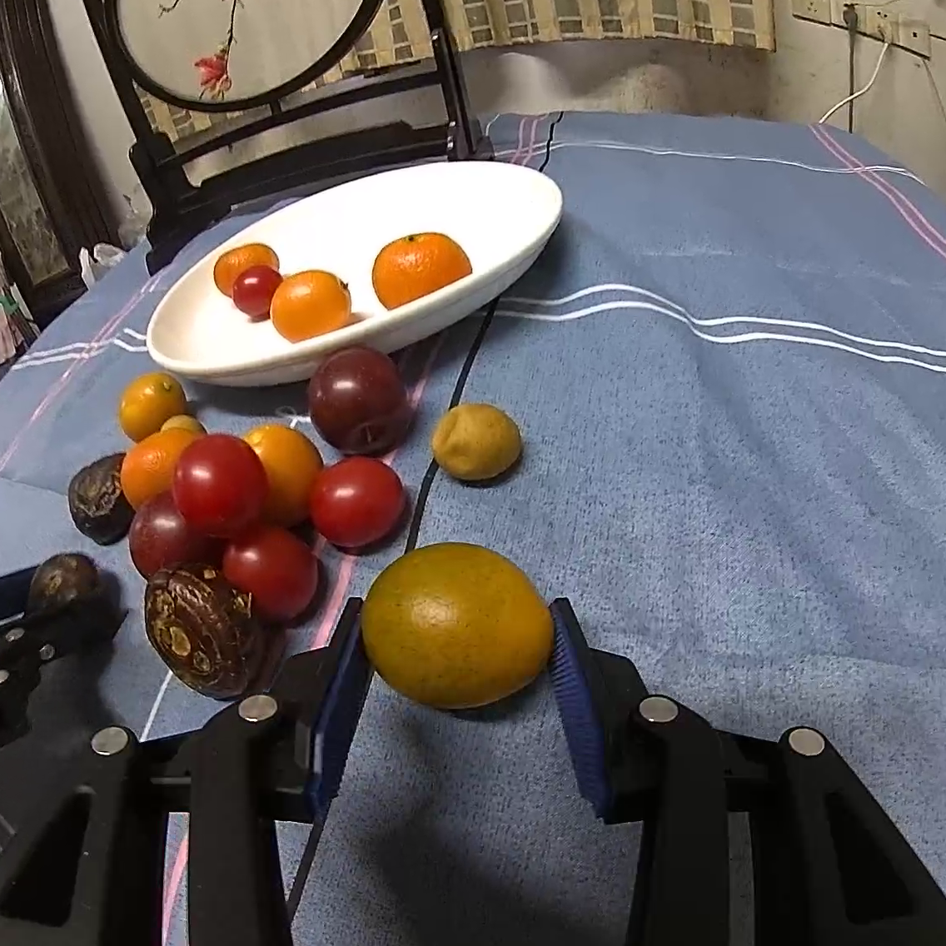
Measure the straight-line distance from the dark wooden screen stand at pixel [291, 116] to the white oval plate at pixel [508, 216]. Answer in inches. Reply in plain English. Roughly 10.6 inches in a straight line.
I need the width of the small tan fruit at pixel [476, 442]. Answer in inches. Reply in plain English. 1.2 inches or so.
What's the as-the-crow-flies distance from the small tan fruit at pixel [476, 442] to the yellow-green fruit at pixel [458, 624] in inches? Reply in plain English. 3.0 inches or so.
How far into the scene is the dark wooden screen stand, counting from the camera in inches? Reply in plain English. Roughly 14.5 inches from the viewpoint.
